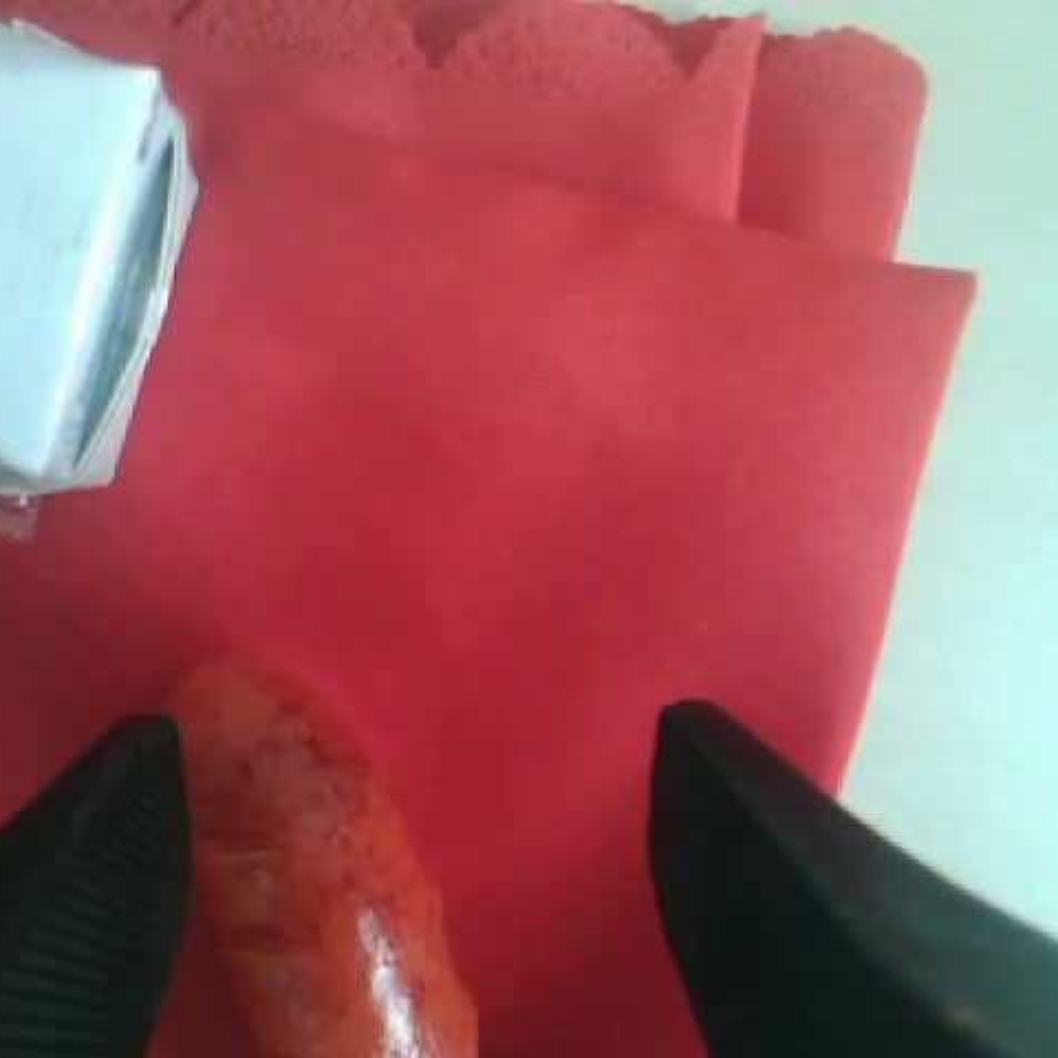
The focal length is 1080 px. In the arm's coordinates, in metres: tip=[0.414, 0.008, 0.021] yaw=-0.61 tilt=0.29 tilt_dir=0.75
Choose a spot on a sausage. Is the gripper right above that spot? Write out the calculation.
Sausage: pixel (322, 909)
Where the gripper would land: (397, 714)
Gap right in the image ≈ -0.010 m
Gap up in the image ≈ -0.018 m
Image right, in the arm's axes = (cos(yaw), sin(yaw)) = (cos(-0.61), sin(-0.61)) = (0.820, -0.573)
Image up, in the arm's axes = (-sin(yaw), cos(yaw)) = (0.573, 0.820)
Move = gap right * image right + gap up * image up = -0.010 * (0.820, -0.573) + (-0.018) * (0.573, 0.820) = (-0.019, -0.009) m
Target = tip + move = (0.414, 0.008) + (-0.019, -0.009) = (0.395, -0.001) m
Length of the move = sqrt((-0.019)^2 + (-0.009)^2) = 0.021 m
Lined up (within 0.02 m)? 0.021 >= 0.02, so no
